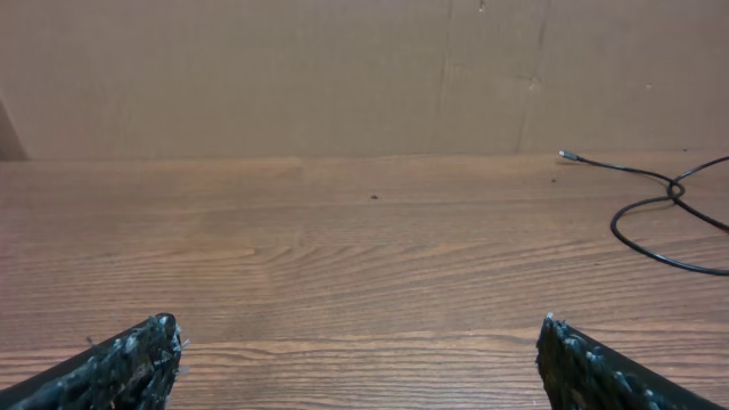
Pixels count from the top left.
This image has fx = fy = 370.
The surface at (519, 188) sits 20.3 in from the camera.
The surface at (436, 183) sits 20.8 in from the camera.
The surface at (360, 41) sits 21.0 in from the camera.
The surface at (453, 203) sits 18.9 in from the camera.
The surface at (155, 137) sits 23.1 in from the camera.
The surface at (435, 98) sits 22.8 in from the camera.
